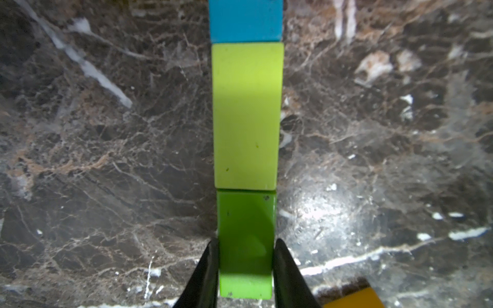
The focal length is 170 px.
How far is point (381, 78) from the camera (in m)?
0.082
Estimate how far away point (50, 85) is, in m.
0.094
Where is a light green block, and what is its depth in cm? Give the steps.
Pixel: (247, 65)
Endpoints: (213, 116), (280, 116)
Size in pixels = 280 - 213 = 67 px
Actual size ~ 2.9 cm
Distance = focal length * actual size / size in pixels = 170 * 2.9 / 67 = 7.4 cm
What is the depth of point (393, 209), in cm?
9.5
